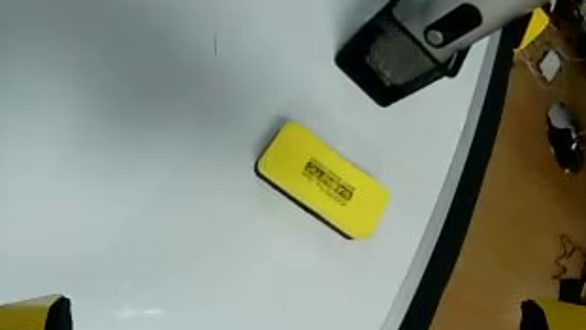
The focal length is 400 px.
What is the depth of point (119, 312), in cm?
25.4
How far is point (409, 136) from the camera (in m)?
0.386
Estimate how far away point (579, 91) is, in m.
1.875
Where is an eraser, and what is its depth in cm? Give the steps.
Location: (325, 178)
Edge pixels: (268, 141), (380, 221)
Size in pixels = sqrt((380 - 268)^2 + (221 - 141)^2) = 138 px
Real size: about 11.3 cm
Depth = focal length * real size / size in pixels = 400 * 11.3 / 138 = 32.8 cm
